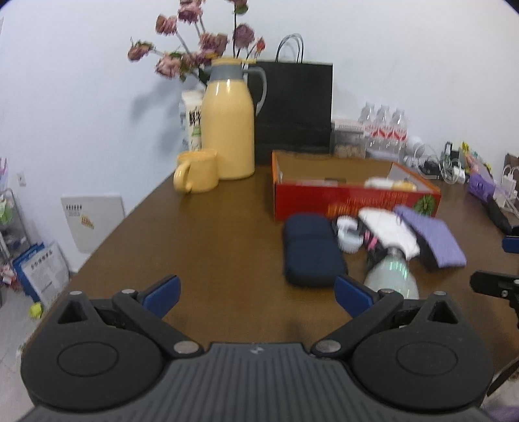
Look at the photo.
**the yellow mug vs the black paper bag, which is further away
Reply in plain English.**
Looks like the black paper bag.

**Which sits closer to the camera, the white cloth at (x=389, y=232) or the yellow jug, in this frame? Reply in plain English.**
It looks like the white cloth is nearer.

**Hey, which is nearer the camera, the purple knitted cloth at (x=435, y=240) or the open red cardboard box? Reply in plain English.**
The purple knitted cloth is nearer the lens.

**would the dark navy pouch be more than 200 millimetres across
Reply YES or NO.**
NO

**Looking at this photo, what's the depth of the pale green bottle? Reply in plain English.**
It's roughly 203 millimetres from the lens.

**So how far away from us is the brown table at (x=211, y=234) in this picture? Reply in plain English.**
The depth is 381 millimetres.

